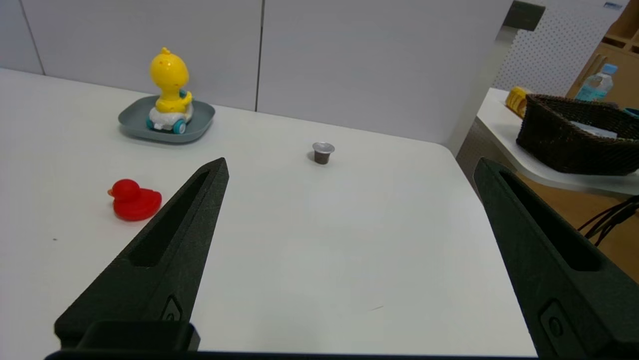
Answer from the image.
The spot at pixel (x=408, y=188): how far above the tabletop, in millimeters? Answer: 0
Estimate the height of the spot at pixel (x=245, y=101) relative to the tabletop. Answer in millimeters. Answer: 17
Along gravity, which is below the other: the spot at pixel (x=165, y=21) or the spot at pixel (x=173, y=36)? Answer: spot at pixel (x=173, y=36)
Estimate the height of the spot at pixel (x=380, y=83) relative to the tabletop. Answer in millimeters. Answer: 100
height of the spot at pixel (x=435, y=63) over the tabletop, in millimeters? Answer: 155
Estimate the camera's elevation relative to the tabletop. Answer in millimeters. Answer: 282
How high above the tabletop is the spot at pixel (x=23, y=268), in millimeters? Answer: 0
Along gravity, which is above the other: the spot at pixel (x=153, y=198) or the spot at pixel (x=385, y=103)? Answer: spot at pixel (x=385, y=103)
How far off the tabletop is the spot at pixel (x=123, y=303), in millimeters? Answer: 220
